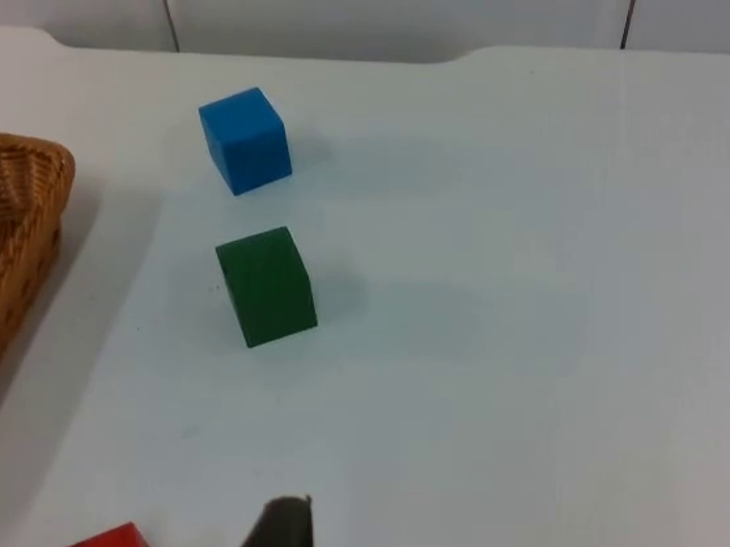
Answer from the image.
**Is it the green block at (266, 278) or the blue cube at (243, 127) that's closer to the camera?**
The green block

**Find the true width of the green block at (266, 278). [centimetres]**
Around 4.8 centimetres

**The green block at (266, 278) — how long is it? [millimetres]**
Around 67 millimetres

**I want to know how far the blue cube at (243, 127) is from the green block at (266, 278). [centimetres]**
Around 14.2 centimetres

